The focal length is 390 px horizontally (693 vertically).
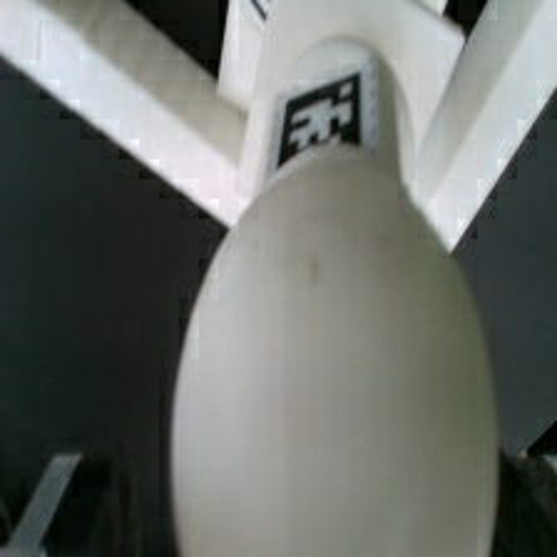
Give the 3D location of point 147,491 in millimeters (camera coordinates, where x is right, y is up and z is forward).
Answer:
(-124, -112, 362)

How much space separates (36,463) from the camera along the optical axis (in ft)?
1.172

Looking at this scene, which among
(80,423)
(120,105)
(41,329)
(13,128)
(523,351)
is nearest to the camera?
(120,105)

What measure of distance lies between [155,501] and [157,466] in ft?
0.116

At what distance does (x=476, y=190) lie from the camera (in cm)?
17.6

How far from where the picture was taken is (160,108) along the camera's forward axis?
17.2cm

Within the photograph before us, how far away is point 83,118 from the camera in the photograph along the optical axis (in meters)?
0.213

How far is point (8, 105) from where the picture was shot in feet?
0.695

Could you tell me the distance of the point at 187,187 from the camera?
0.186 meters

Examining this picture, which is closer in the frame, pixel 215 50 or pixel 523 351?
pixel 215 50

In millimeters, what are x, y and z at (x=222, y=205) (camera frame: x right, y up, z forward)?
(-29, 19, 189)

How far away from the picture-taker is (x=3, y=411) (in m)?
0.329

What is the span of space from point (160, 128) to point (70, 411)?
8.35 inches

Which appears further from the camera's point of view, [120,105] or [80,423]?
[80,423]

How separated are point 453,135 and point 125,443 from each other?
0.287 metres

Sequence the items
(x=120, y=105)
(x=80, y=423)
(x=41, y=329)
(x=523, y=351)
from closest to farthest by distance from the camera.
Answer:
(x=120, y=105) → (x=523, y=351) → (x=41, y=329) → (x=80, y=423)

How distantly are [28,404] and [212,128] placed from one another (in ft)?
0.798

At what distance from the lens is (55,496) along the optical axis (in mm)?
72

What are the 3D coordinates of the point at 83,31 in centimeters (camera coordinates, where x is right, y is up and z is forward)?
(-8.3, 5.7, 16.4)

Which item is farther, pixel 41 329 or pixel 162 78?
pixel 41 329

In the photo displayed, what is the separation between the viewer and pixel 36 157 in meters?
0.225

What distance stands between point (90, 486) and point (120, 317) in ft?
0.696

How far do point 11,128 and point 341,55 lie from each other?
0.627ft
